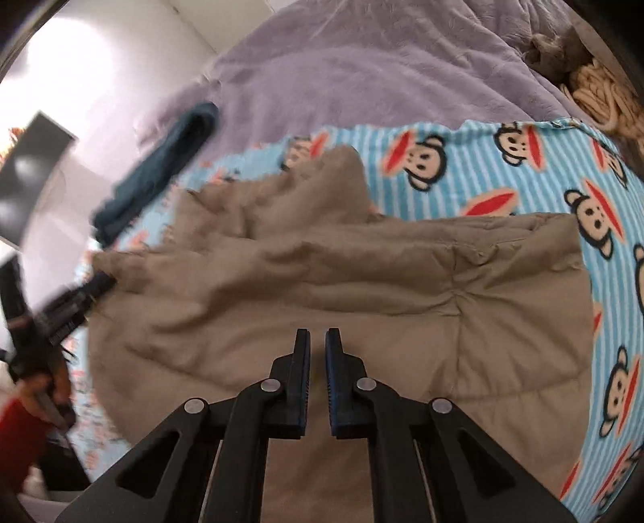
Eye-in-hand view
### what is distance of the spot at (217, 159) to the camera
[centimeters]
37.9

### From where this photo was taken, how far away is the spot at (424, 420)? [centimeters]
6.1

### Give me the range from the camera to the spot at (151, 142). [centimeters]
61.8

